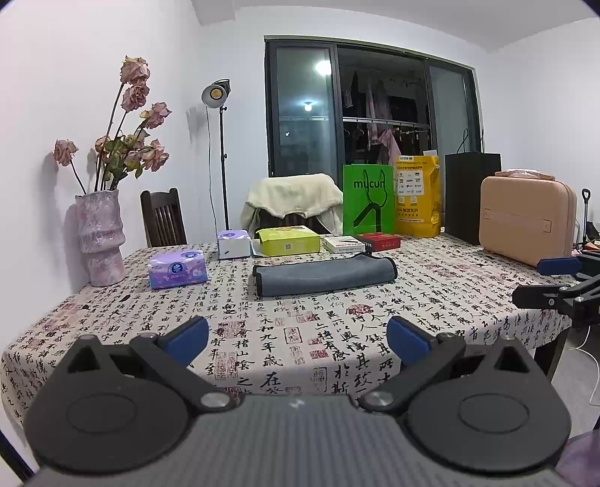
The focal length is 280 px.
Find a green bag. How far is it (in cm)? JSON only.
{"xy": [367, 183], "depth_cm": 94.5}
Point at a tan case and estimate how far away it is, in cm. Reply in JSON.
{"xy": [525, 217], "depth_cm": 55.6}
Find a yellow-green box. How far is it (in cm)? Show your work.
Pixel: (286, 241)
Endpoints: (261, 243), (319, 238)
Span in pixels = √((319 − 261)² + (243 − 238)²) = 58 px
True span ≈ 17.4 cm
Depth = focal length × true span / span in pixels = 280 × 17.4 / 58 = 84.0 cm
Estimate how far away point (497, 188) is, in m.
0.650
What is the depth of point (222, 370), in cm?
31.4
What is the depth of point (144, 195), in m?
1.056
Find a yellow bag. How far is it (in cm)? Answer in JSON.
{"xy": [417, 191], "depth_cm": 95.8}
